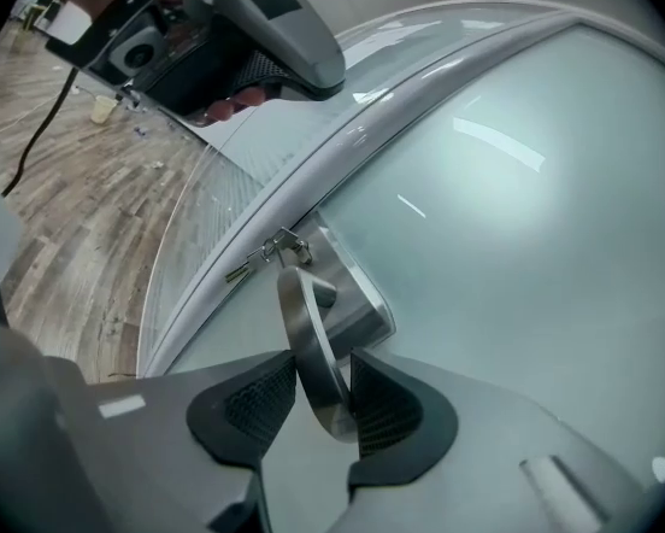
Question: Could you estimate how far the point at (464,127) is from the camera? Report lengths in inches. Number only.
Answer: 5.9

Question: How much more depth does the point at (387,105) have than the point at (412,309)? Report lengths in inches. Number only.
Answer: 1.3

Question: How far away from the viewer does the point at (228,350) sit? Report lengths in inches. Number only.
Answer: 9.8

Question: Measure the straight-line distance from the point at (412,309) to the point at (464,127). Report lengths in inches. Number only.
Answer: 8.4

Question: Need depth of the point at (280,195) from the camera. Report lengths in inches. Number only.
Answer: 8.4

